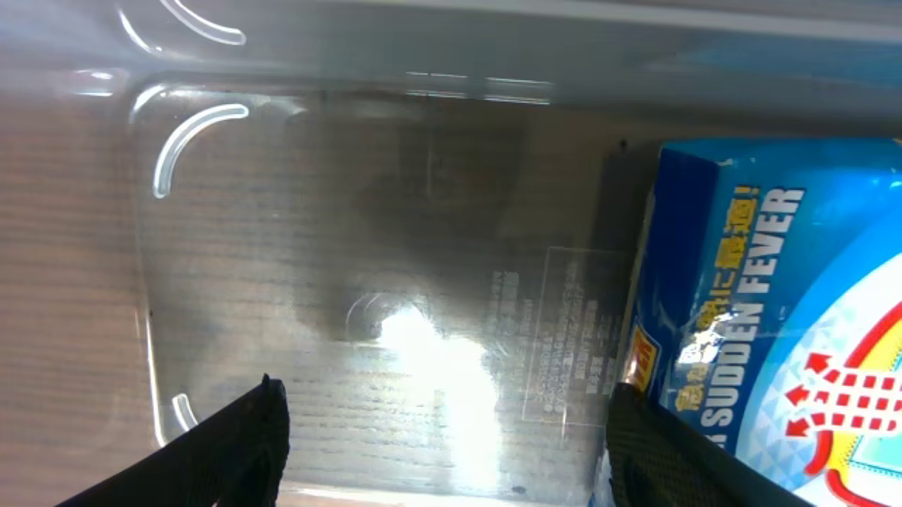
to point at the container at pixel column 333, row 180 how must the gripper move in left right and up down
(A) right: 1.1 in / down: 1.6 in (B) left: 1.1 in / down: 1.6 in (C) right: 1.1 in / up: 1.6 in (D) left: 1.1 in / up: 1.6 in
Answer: (D)
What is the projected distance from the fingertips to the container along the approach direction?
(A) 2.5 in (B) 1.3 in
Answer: (B)
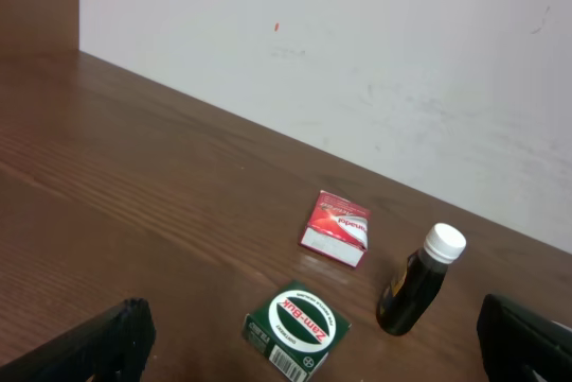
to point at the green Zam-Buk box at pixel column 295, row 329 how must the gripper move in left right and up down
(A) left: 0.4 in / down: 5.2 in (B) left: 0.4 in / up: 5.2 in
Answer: (A)
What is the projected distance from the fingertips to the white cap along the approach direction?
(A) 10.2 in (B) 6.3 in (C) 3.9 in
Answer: (B)
